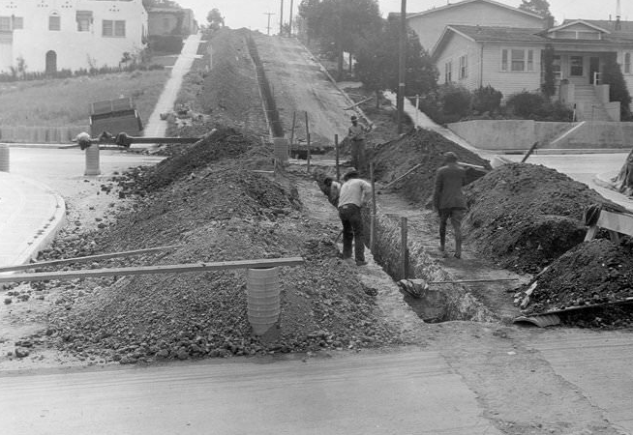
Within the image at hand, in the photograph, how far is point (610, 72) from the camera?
4258 centimetres

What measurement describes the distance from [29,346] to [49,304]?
6.65ft

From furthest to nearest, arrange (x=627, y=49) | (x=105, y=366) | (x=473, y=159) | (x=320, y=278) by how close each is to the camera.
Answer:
(x=627, y=49) > (x=473, y=159) > (x=320, y=278) > (x=105, y=366)

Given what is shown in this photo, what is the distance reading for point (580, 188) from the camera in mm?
15359

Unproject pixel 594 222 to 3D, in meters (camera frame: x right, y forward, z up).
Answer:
(3.84, 10.29, -0.07)

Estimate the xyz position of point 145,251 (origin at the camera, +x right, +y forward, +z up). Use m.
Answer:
(-2.36, 10.23, -0.48)

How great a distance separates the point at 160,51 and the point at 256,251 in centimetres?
5241

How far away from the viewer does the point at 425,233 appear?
15.3m

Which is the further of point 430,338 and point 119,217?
point 119,217

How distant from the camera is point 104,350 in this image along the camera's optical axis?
7.46m

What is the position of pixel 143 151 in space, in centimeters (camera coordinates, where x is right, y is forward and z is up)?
(-690, 2943, 265)

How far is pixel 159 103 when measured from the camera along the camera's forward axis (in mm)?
40511

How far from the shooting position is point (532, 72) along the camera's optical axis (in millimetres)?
42668

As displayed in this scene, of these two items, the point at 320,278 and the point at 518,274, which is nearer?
the point at 320,278

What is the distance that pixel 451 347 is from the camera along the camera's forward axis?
769 cm

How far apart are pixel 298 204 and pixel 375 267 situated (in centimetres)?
560

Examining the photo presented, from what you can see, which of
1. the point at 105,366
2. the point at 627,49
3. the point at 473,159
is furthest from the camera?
the point at 627,49

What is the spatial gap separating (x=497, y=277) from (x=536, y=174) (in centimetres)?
556

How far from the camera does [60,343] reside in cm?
776

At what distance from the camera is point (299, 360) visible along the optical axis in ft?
23.7

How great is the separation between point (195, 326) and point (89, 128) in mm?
28246

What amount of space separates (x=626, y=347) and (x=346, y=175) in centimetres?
537

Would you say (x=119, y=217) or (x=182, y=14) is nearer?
(x=119, y=217)
